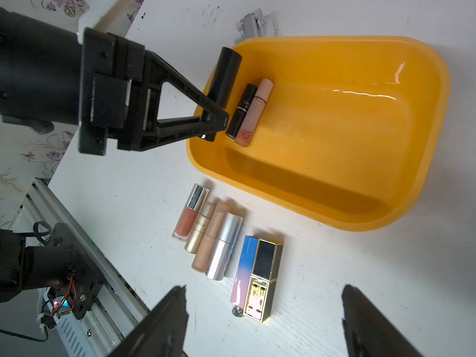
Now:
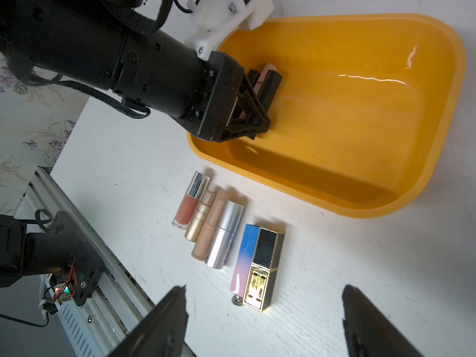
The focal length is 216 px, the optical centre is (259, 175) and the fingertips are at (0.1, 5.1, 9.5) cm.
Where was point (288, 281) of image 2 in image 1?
[287, 291]
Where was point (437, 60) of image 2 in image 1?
[423, 79]
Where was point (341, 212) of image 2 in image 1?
[336, 225]
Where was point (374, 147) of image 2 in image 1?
[368, 160]
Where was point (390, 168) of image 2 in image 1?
[383, 180]
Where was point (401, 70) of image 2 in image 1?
[390, 86]
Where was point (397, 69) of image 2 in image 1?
[387, 86]
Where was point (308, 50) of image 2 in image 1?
[302, 67]
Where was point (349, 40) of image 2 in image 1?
[340, 59]
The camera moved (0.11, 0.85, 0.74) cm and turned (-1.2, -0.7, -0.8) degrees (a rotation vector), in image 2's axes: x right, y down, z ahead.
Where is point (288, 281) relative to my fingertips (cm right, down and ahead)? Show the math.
Match in image 1: (287, 291)
Lens distortion: small
With the camera's turn undone = (287, 291) rotated by (1.2, 0.7, 0.8) degrees = (288, 286)
Shift in y = 286 − 281 = 5 px, too small to triangulate
Estimated depth ≈ 22.8 cm
Right of the camera ≈ 3.1 cm
Down from the camera ≈ 10.4 cm
Offset = (right, down, depth) − fingertips = (3.1, 10.4, 22.8) − (0.1, 5.1, 9.5) = (3.0, 5.3, 13.3) cm
If I closed now, would that point be between the fingertips? no
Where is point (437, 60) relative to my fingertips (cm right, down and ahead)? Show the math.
Match in image 1: (423, 79)
Lens distortion: small
With the camera's turn undone = (423, 79) rotated by (1.2, 0.7, 0.8) degrees = (430, 75)
Shift in y = 75 − 60 = 15 px
Pixels from centre = 75 − 175 = -100 px
Depth = (focal length × move down − pixels from centre × move ahead) ÷ shift = (216 × 0.85 − (-100) × 0.74) ÷ 15 = (183.6 − (-74)) ÷ 15 = 257.6 ÷ 15 = 17.2 cm
Right of the camera ≈ 14.2 cm
Down from the camera ≈ -8.6 cm
Offset = (right, down, depth) − fingertips = (14.2, -8.6, 17.2) − (0.1, 5.1, 9.5) = (14.1, -13.7, 7.7) cm
If I closed now, would that point be between the fingertips? no
